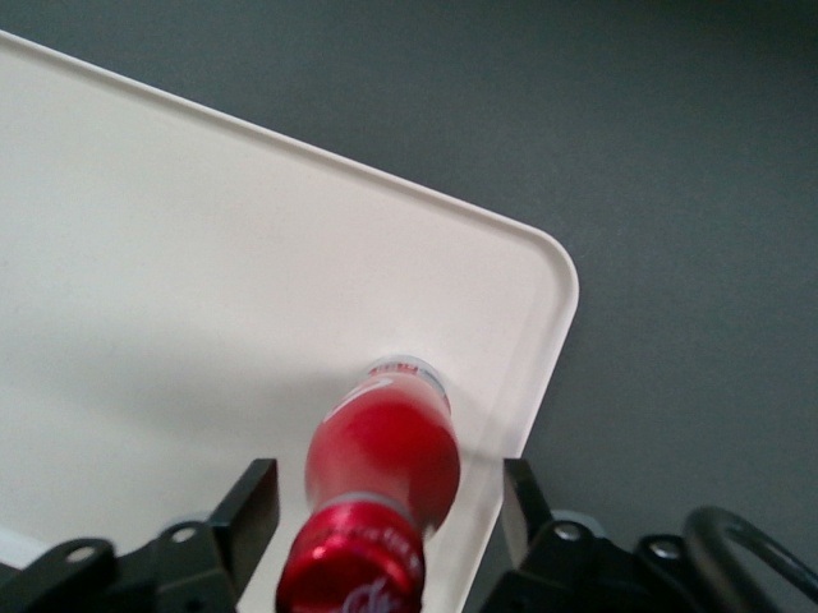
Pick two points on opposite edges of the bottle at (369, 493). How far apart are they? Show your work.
True span ≈ 4.6 cm
Edge pixels: (304, 479), (447, 511)
Span in pixels = √((447 − 304)² + (511 − 479)²) = 147 px
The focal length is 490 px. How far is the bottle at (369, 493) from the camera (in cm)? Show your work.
Depth = focal length × true span / span in pixels = 490 × 4.6 / 147 = 15.3 cm
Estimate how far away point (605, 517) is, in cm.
27.8
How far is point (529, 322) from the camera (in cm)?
27.6
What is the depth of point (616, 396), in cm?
27.8
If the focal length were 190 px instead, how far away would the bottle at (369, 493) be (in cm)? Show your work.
Depth = focal length × true span / span in pixels = 190 × 4.6 / 147 = 5.9 cm
